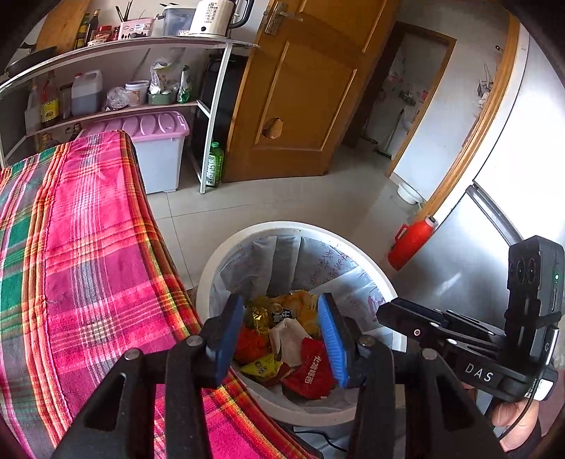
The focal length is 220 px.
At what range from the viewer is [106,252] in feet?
0.43

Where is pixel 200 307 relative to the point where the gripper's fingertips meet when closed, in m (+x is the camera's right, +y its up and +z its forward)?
(-0.068, -0.021, 0.043)

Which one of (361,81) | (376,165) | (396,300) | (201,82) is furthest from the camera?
(376,165)

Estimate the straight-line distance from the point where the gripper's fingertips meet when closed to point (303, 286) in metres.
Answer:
0.23

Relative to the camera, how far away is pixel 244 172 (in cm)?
114.5

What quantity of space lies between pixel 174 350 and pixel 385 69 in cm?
318.9

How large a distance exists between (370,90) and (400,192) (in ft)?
4.57

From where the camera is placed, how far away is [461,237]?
425 millimetres

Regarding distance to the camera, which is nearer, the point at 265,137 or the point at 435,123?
the point at 265,137

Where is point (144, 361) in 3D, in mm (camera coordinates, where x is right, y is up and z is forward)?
(-52, -46, 63)

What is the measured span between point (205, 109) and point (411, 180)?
211.3cm

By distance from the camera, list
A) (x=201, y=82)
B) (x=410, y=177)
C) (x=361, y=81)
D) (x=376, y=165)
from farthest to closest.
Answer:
(x=376, y=165)
(x=410, y=177)
(x=361, y=81)
(x=201, y=82)

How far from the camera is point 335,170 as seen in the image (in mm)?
1748

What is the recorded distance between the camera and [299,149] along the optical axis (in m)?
1.23

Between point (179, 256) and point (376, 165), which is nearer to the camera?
point (179, 256)

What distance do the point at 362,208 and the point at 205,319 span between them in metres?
1.47

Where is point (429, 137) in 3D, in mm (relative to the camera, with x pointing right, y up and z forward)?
(1519, 1068, 1622)

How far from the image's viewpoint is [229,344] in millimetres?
82

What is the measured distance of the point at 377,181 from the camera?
1976 millimetres

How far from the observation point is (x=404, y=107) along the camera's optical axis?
8.354 ft

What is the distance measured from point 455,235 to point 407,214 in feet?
4.72

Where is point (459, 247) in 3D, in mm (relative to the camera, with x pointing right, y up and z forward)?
(482, -13, 434)

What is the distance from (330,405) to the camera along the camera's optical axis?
0.17m

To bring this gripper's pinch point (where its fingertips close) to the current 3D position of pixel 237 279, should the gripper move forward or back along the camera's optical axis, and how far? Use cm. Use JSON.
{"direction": "forward", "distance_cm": 14.9}

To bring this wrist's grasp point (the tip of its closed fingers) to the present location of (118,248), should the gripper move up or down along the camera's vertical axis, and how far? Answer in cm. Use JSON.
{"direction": "up", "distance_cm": 3.0}

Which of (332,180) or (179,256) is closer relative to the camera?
(179,256)

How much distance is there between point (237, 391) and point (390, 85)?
343.7 centimetres
